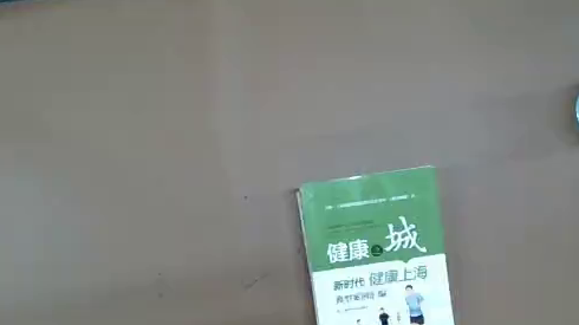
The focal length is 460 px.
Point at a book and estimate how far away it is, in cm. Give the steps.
Pixel: (372, 227)
Edges: (310, 276), (445, 258)
Apparent size = sqrt((445 - 310)^2 + (276 - 258)^2) = 136 px
True size ≈ 17.4 cm
Distance from the camera = focal length * true size / apparent size = 460 * 17.4 / 136 = 58.9 cm
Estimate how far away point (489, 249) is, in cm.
63.0
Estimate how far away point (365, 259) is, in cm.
58.4
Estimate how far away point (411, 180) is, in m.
0.581
